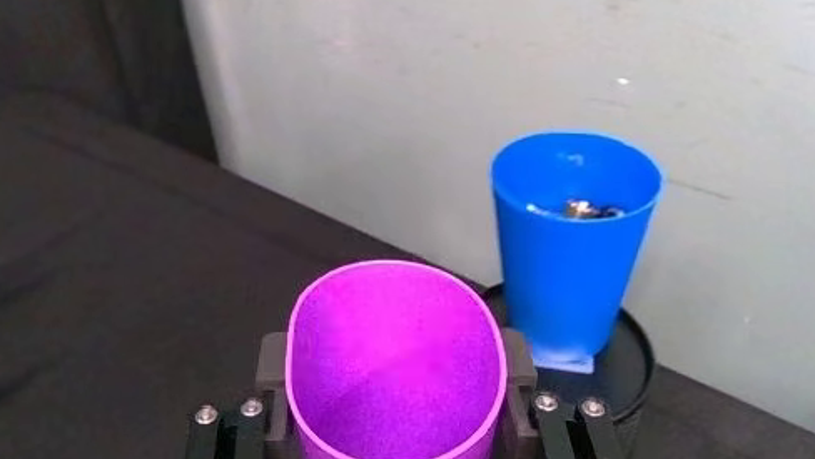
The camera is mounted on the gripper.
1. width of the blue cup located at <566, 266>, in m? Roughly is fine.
0.05 m
